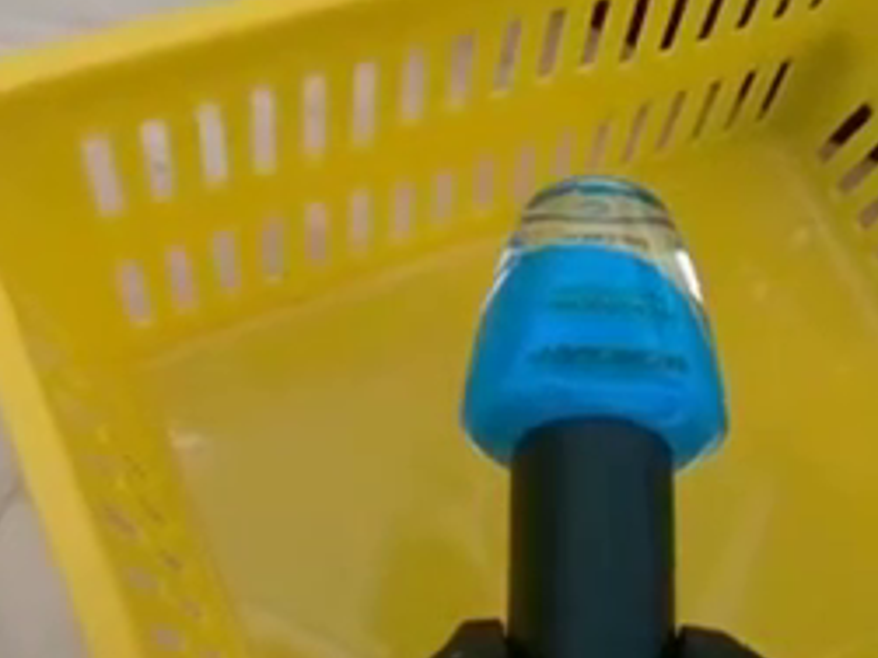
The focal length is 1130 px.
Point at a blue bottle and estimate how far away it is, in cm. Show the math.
Location: (592, 344)
Opposite edges: (482, 318), (706, 323)
Span in pixels = sqrt((706 - 482)**2 + (323 - 318)**2) = 224 px
Physical span ~ 2.3 cm
Distance = focal length * physical span / span in pixels = 1130 * 2.3 / 224 = 11.6 cm
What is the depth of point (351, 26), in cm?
13.5
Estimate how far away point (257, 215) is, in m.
0.156
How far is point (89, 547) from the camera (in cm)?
10.7
